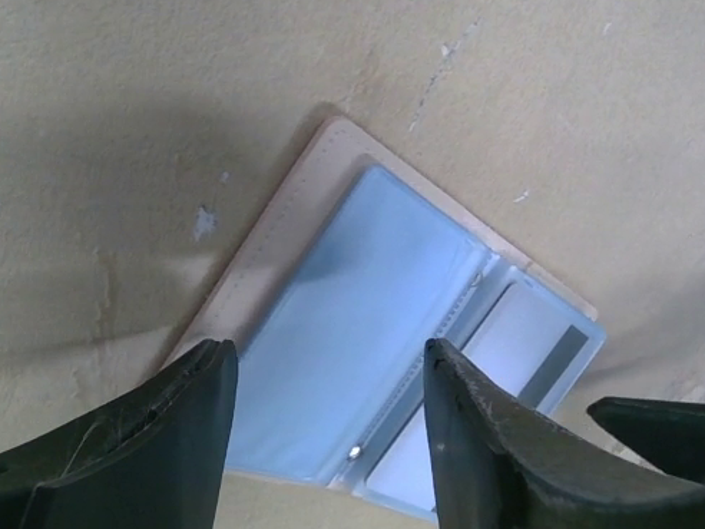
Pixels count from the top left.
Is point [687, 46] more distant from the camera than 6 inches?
yes
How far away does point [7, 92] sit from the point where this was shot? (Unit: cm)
11.7 centimeters
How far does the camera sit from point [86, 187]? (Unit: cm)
13.2 centimeters
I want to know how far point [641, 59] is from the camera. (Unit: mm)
205 millimeters
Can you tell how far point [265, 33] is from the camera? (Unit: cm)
13.7 centimeters
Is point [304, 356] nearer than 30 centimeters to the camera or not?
yes
